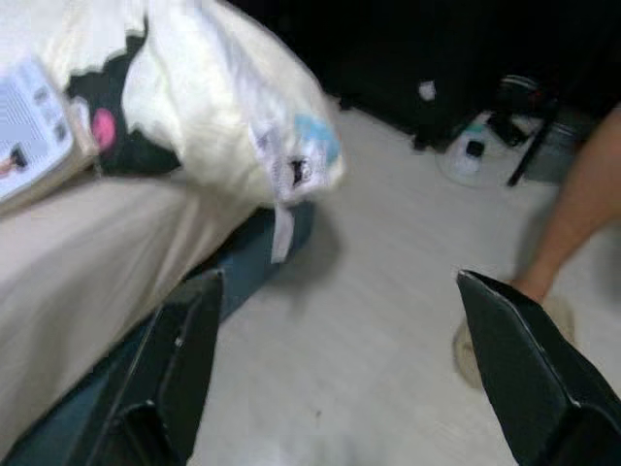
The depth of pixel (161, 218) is fifty centimetres.
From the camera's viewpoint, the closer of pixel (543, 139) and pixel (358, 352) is pixel (358, 352).
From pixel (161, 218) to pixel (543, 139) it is ninety-four centimetres.
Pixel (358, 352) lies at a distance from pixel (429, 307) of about nineteen centimetres.
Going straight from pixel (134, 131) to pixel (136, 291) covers twenty-one centimetres.
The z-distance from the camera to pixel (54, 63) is forty-eight centimetres.
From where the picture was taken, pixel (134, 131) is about forty-five centimetres away.
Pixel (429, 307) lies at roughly eighty-six centimetres from the camera.
